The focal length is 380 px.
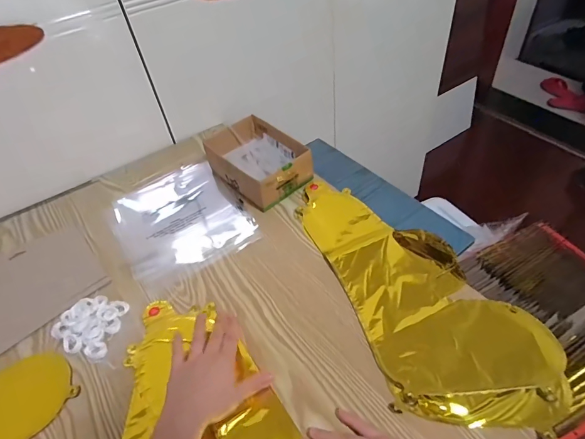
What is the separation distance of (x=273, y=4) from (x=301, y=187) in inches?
18.34

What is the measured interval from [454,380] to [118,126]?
0.799m

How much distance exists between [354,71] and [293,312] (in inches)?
53.73

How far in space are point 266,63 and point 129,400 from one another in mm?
787

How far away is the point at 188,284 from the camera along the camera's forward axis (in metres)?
0.578

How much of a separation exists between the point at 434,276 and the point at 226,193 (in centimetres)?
42.3

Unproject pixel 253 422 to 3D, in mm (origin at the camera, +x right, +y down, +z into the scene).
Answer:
(-44, 233, 433)

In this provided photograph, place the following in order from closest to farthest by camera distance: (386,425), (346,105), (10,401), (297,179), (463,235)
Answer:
(386,425) < (10,401) < (463,235) < (297,179) < (346,105)

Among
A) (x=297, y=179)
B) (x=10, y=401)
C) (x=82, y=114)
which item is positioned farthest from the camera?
(x=82, y=114)

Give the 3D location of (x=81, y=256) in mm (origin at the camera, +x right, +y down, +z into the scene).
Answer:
(-358, 62, 647)

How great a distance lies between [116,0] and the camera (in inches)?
26.21

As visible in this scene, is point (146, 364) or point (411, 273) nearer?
point (146, 364)

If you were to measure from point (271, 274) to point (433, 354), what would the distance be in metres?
0.251

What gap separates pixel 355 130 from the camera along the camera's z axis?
178.1 centimetres

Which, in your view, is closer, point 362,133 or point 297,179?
point 297,179

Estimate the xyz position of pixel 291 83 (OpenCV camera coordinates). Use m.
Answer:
(-0.001, -0.355, 0.978)

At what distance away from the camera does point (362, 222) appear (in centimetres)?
62.0

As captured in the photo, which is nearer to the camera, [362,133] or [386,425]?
[386,425]

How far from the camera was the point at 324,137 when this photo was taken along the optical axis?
41.67 inches

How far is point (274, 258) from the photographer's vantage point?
598mm

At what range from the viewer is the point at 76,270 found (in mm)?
627

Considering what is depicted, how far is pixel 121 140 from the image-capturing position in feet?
2.806

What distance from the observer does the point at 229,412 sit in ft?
1.369
